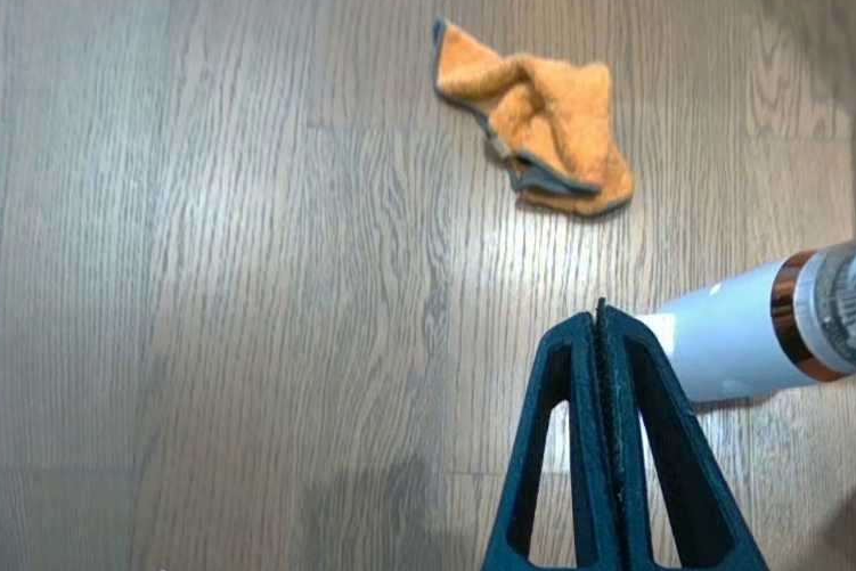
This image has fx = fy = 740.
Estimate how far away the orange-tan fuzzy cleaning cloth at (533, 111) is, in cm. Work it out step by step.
Actual size ≈ 10.5 cm
Endpoints: (513, 186), (547, 59)
Size in pixels = √((547 - 513)² + (186 - 59)²) = 131 px
Distance = focal length · actual size / size in pixels = 740 · 10.5 / 131 = 59.3 cm
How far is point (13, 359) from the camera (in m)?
0.599
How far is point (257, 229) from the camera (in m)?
0.617
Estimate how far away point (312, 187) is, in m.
0.623
